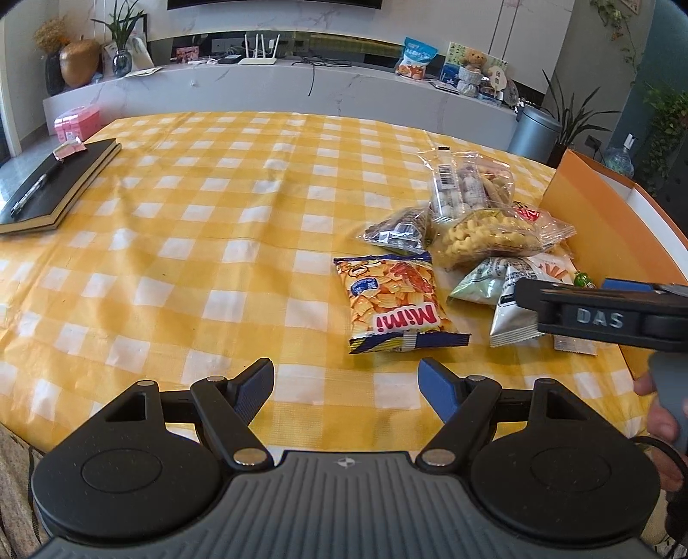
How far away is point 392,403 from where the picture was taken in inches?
7.72

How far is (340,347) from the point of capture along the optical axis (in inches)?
8.66

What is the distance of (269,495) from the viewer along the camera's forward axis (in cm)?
4.8

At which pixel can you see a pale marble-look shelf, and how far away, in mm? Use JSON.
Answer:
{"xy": [301, 86], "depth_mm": 1413}

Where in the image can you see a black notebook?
[56, 185]

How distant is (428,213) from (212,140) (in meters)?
0.338

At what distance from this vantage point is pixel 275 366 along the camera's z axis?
20.3 centimetres

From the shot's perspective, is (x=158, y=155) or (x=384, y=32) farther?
(x=384, y=32)

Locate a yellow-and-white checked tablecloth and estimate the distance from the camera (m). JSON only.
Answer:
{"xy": [194, 241], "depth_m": 0.269}

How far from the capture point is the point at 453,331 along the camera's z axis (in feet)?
0.698

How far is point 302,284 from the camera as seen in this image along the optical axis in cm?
25.5

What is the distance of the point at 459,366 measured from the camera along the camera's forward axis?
221 millimetres

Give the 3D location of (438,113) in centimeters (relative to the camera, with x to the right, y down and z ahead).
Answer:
(50.9, -95.0, 152.0)

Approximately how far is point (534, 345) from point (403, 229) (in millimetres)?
156

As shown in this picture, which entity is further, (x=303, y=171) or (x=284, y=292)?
(x=303, y=171)

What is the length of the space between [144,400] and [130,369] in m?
0.133

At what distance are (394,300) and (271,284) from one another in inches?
3.81

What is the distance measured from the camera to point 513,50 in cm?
135.7

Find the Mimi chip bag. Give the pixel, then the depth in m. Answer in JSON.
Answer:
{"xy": [394, 301], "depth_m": 0.217}

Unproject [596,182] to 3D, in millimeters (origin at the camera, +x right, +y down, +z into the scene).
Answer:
(309, -128, 290)

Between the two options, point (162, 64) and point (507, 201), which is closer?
point (507, 201)
